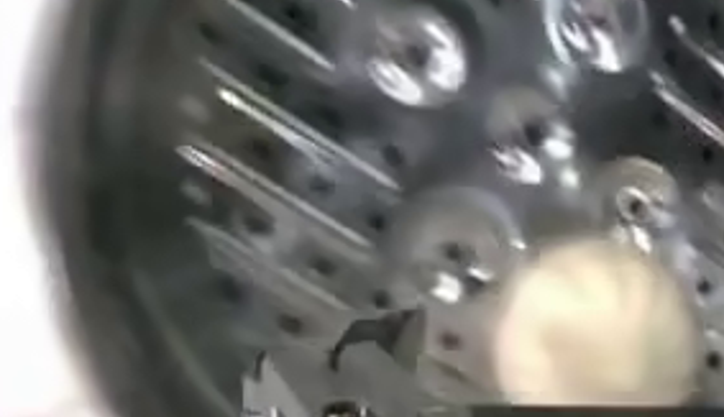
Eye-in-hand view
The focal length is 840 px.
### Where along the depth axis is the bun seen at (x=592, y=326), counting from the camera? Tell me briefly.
Somewhere near 279 millimetres.

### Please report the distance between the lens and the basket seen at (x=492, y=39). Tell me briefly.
About 303 millimetres from the camera.

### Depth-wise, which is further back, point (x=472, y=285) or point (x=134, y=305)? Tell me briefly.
I think point (x=472, y=285).

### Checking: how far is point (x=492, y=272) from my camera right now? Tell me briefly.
Its depth is about 313 millimetres.

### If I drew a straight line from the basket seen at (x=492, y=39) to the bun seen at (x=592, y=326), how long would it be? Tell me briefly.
About 109 millimetres apart.

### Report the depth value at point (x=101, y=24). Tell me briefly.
Depth: 249 millimetres.

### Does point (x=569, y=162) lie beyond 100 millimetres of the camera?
yes

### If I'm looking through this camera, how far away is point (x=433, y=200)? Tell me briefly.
Around 310 millimetres.

